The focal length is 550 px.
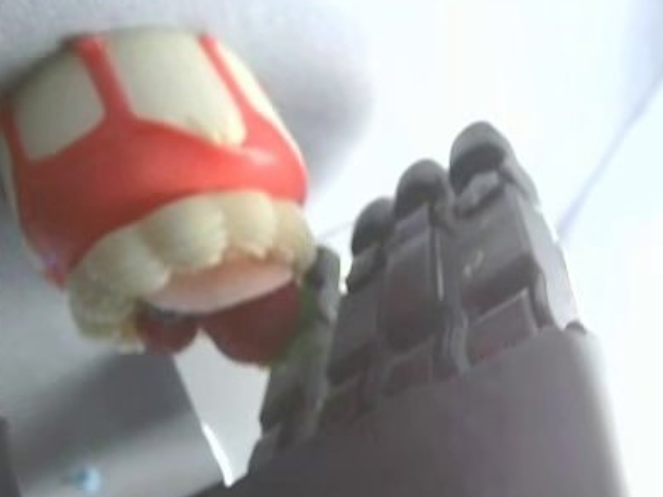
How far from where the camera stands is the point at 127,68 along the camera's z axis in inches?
4.27

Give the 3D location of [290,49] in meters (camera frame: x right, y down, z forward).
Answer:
(-0.011, -0.049, 0.147)

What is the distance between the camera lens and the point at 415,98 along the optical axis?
0.632 feet

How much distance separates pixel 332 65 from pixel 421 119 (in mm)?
56

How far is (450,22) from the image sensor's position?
0.171m

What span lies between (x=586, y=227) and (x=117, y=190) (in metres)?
0.367

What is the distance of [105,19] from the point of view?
114mm

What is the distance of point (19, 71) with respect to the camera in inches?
4.45

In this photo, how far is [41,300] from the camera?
18.1cm

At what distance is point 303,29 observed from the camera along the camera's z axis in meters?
0.143

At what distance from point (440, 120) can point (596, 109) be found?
10.5 centimetres

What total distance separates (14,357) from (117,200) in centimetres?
14.5

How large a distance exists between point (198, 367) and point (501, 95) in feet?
0.519

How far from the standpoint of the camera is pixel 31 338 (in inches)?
7.79

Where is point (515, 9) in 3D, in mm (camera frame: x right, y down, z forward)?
(55, -71, 181)

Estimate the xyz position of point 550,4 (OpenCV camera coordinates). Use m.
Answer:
(0.068, -0.076, 0.189)

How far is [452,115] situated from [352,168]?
0.041m

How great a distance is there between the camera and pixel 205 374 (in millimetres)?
223
